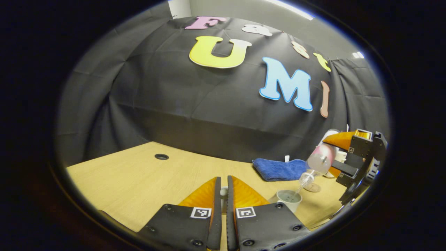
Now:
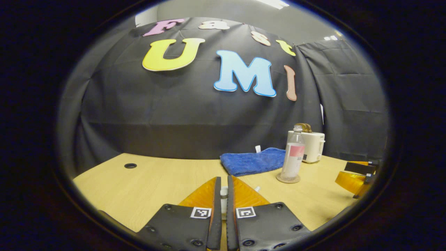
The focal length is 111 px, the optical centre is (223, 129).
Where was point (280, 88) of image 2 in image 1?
[316, 103]
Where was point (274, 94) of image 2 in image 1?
[310, 109]
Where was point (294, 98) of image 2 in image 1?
[326, 115]
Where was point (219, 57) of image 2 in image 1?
[265, 64]
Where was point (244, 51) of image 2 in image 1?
[286, 61]
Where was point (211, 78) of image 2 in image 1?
[257, 83]
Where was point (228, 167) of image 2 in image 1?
[263, 172]
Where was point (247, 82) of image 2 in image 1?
[289, 93]
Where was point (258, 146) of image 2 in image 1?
[287, 156]
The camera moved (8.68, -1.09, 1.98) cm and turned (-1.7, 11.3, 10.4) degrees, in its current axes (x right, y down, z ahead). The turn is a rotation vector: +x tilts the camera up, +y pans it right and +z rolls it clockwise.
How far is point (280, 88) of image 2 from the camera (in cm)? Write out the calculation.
In image 1: (316, 103)
Lens distortion: too large to triangulate
Estimated depth ≈ 63.4 cm
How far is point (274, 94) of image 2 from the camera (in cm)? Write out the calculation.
In image 1: (310, 109)
Lens distortion: too large to triangulate
Estimated depth ≈ 61.6 cm
